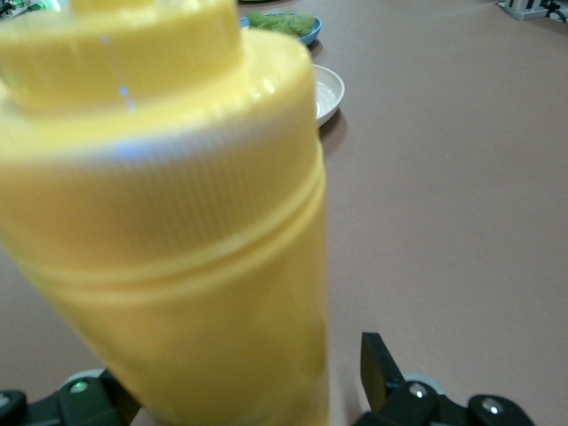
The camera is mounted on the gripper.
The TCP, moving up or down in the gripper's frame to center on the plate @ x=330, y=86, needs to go 182 mm up.
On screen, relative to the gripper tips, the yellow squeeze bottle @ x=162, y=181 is higher.
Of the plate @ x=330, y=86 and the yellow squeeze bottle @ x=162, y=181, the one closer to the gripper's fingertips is the yellow squeeze bottle.
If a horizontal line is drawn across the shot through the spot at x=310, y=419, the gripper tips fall above it.
